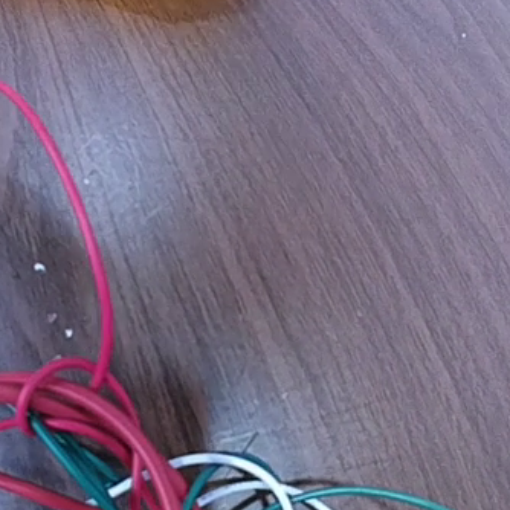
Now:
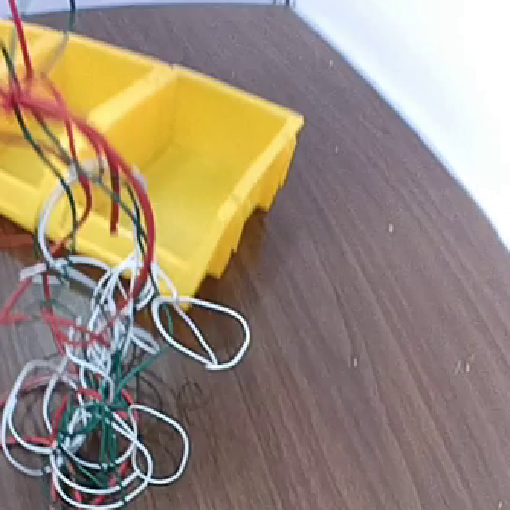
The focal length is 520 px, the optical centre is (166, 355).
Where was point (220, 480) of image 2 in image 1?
[264, 217]
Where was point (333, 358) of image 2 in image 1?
[428, 26]
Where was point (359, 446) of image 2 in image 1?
[505, 159]
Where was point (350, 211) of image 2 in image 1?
out of view
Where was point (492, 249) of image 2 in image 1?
out of view
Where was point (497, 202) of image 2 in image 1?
out of view
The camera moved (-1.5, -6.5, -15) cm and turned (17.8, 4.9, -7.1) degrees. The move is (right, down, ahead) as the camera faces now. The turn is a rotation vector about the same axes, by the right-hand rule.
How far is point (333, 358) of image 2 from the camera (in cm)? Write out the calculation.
Same point in image 1: (428, 26)
Lens distortion: too large to triangulate
Depth: about 35.1 cm
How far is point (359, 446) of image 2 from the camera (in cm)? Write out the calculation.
Same point in image 1: (505, 159)
Lens distortion: too large to triangulate
Depth: about 31.9 cm
